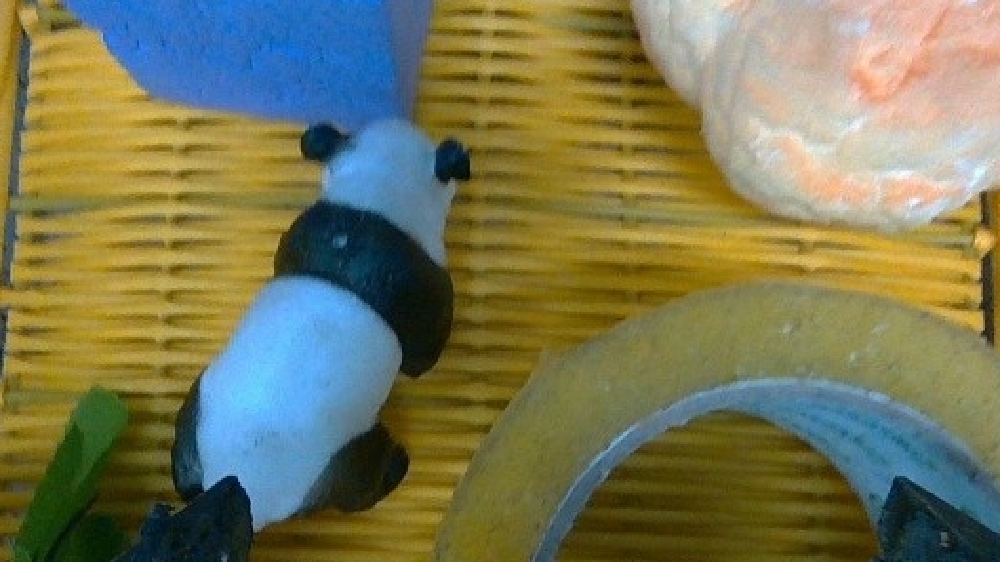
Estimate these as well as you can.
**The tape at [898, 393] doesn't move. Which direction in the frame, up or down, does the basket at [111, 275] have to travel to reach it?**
down

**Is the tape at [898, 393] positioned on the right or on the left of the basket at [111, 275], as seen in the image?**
right

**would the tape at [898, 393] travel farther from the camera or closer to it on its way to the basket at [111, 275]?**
farther

